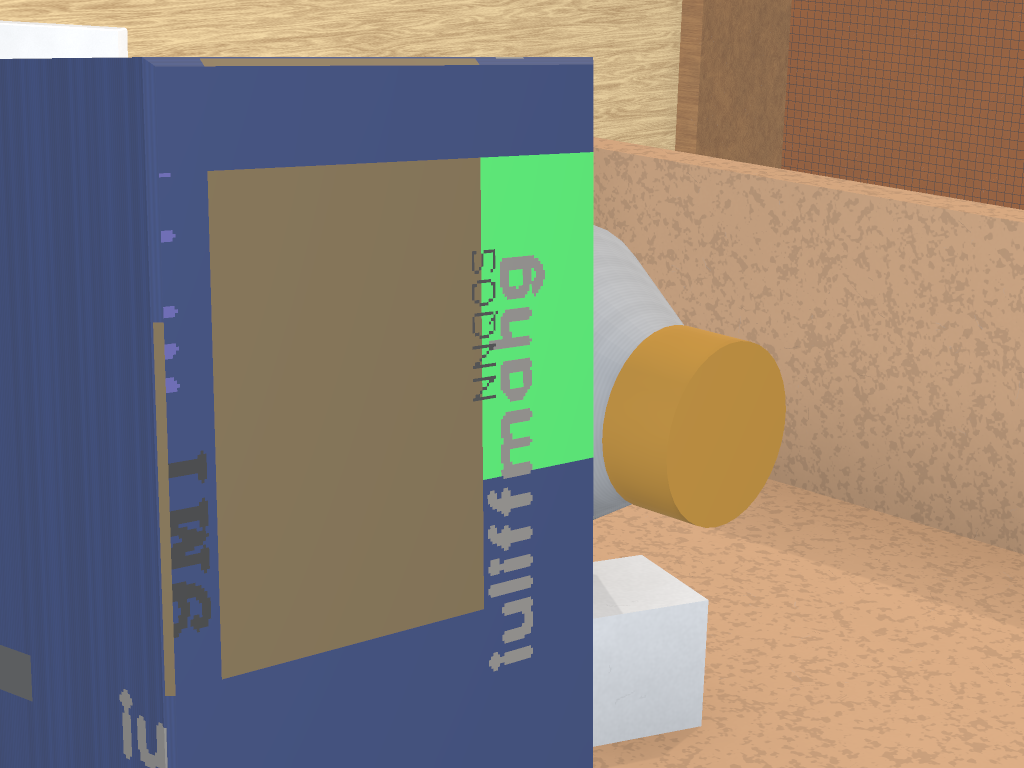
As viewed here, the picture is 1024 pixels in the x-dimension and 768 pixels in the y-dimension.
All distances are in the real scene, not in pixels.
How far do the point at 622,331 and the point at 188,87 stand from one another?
15.3 centimetres

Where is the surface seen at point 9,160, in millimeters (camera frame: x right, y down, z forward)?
(-47, -21, 191)

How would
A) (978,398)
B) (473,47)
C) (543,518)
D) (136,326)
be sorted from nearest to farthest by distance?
1. (136,326)
2. (543,518)
3. (978,398)
4. (473,47)

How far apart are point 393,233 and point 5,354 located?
39 millimetres

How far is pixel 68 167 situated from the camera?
184mm

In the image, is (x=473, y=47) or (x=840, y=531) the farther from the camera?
(x=473, y=47)

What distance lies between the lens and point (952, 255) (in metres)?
0.442

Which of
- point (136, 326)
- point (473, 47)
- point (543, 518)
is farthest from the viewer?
point (473, 47)

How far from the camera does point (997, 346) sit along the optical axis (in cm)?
43.8

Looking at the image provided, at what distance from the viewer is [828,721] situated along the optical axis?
0.358 metres

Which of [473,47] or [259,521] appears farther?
[473,47]

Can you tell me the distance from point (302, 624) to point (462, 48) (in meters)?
3.576

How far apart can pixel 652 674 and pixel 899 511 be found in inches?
5.27

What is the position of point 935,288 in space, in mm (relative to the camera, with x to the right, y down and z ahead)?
(93, -21, 446)

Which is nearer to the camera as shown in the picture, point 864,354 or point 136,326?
point 136,326

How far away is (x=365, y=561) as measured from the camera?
0.650 feet

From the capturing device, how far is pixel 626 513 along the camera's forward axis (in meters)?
0.461

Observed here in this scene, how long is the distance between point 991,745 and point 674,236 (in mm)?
180

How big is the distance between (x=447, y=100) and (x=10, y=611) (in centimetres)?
6.6

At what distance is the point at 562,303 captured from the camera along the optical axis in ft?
0.703

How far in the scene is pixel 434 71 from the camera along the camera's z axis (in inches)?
7.79

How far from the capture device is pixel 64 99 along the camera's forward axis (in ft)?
0.602

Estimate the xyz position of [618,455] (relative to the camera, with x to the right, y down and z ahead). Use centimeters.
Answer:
(1.6, 1.1, 31.6)
